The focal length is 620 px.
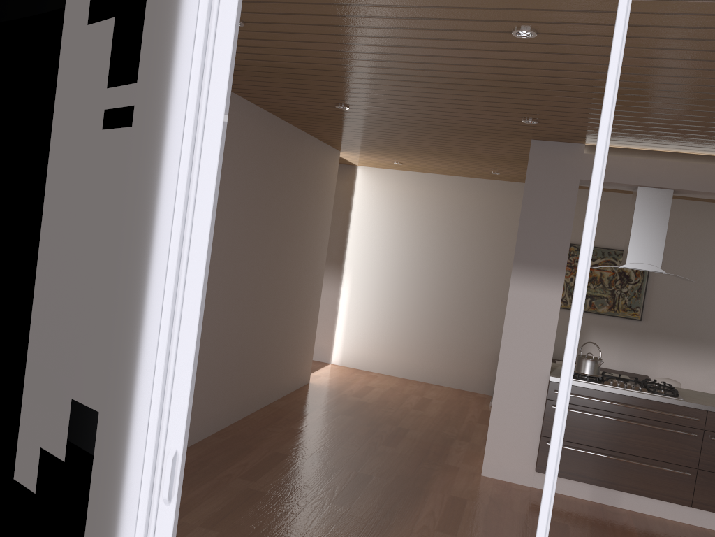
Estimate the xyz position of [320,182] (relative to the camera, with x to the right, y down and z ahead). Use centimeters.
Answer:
(-40, -92, 662)

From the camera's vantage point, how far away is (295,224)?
613 cm

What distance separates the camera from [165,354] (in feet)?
6.02

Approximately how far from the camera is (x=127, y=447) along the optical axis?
1871 mm

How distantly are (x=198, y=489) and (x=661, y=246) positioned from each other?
12.3 ft

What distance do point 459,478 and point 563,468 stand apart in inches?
31.2

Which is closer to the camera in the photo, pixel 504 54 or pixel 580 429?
pixel 504 54

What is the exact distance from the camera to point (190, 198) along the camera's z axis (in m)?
1.82

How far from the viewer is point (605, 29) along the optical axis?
2.42m

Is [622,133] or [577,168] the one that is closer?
[622,133]

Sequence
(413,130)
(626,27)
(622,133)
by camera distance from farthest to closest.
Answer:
(413,130)
(622,133)
(626,27)

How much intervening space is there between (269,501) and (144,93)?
2.96 meters

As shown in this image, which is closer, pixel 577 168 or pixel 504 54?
pixel 504 54

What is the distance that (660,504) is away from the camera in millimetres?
4616

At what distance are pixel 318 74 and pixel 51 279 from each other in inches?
89.5

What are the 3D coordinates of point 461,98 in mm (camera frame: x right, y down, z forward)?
(642, -1053, 3834)

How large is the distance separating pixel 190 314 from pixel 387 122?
3.44 metres

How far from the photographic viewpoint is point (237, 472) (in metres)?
4.39

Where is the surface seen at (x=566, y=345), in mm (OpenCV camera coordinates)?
(521, 190, 1542)

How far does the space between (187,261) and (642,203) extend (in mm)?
3936

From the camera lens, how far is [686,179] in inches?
179

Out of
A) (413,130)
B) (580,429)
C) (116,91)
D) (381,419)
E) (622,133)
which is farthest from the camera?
(381,419)

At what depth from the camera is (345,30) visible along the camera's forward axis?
112 inches
